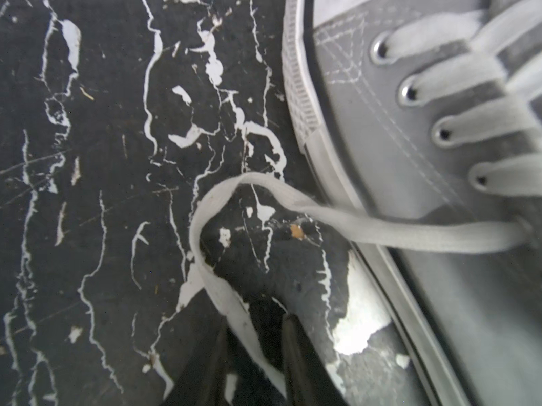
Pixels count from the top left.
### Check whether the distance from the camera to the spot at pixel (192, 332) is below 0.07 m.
Nope

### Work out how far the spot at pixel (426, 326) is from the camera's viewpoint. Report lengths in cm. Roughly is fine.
That's 8 cm.

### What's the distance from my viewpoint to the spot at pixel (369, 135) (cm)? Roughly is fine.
About 8 cm.

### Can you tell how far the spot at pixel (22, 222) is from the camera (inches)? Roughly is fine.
That's 4 in.

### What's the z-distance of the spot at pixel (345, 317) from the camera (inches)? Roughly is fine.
Depth: 4 in.

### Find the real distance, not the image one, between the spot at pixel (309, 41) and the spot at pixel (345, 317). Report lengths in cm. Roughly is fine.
approx 10 cm

